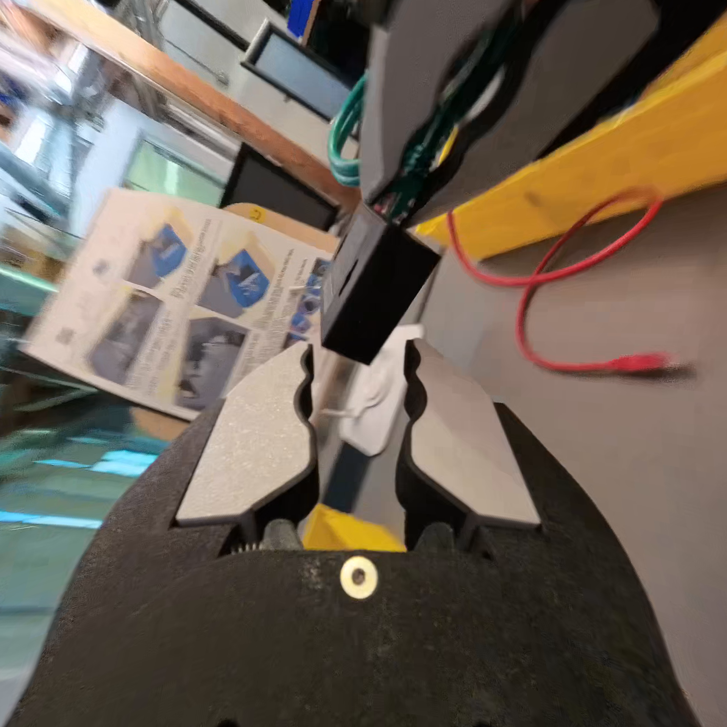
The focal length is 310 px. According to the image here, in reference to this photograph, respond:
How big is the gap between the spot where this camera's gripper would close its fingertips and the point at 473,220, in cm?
29.1

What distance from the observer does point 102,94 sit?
9.888ft

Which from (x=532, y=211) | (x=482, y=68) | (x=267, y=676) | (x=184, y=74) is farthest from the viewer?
(x=184, y=74)

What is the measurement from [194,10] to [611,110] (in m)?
2.139

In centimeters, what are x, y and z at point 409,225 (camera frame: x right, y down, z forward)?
(2.1, -6.2, 13.7)

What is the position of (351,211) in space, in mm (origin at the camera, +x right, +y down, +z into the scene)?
(-123, -1520, 3057)

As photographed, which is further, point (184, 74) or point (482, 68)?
point (184, 74)

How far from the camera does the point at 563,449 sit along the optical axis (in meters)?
0.264

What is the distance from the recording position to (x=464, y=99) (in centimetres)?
11.7

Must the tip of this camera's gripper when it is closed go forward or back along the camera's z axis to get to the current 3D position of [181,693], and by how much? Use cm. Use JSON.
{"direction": "back", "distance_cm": 10.6}

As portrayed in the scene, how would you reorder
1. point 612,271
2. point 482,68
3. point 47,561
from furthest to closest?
point 47,561, point 612,271, point 482,68

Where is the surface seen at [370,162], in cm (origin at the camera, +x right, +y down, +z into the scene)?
(0.3, -7.9, 11.9)

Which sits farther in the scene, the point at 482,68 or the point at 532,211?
the point at 532,211

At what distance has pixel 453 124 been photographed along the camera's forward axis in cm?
12.4

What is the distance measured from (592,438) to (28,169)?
3501 millimetres

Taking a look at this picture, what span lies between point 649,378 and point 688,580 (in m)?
0.130

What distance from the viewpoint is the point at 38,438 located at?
454.7cm

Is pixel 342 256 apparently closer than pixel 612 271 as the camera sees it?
Yes

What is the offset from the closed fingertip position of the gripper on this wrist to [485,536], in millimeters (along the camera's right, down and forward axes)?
(25, 42, -84)

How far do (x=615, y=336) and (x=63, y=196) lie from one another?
12.371 ft

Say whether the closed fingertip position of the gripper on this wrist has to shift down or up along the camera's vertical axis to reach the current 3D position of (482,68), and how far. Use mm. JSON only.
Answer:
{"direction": "up", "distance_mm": 99}

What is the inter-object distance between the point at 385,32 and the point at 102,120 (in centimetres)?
446.3

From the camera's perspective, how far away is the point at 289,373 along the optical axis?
103mm

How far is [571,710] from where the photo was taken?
0.124 feet

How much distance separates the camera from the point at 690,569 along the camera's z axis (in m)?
0.184

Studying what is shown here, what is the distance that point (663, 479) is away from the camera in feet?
0.677

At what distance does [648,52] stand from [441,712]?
163 mm
